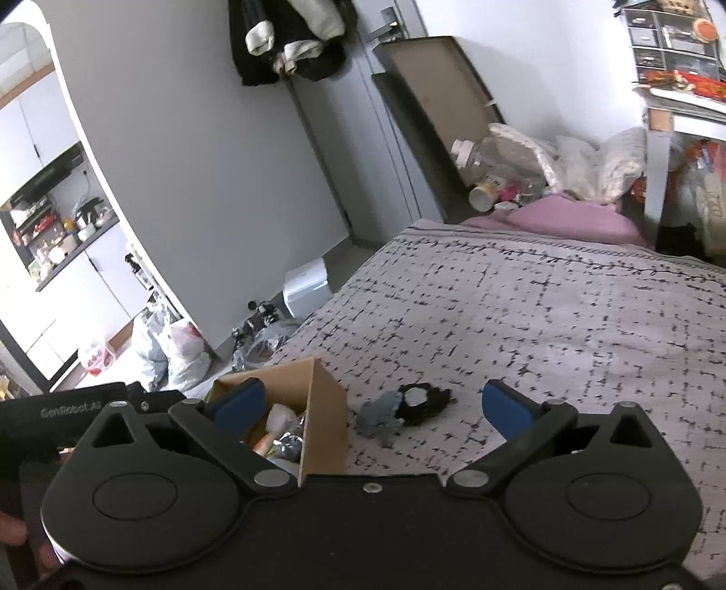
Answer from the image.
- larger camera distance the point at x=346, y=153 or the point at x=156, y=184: the point at x=346, y=153
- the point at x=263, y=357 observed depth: 1.23 m
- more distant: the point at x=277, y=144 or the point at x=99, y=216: the point at x=99, y=216
